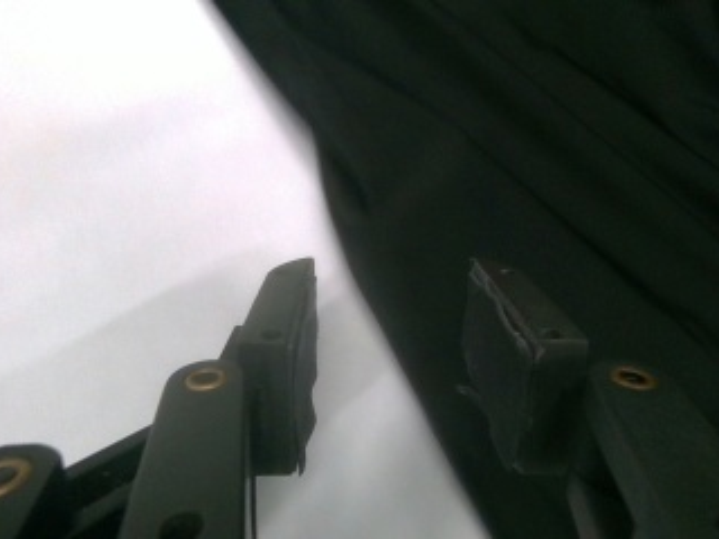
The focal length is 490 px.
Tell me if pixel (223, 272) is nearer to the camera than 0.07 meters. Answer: No
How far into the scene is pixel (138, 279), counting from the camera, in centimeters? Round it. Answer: 12 centimeters
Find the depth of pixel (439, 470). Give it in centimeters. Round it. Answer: 10 centimeters
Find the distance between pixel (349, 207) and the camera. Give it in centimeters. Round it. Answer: 13 centimeters
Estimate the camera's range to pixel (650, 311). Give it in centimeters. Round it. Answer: 16 centimeters
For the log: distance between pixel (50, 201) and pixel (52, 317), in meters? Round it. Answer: 0.03 meters
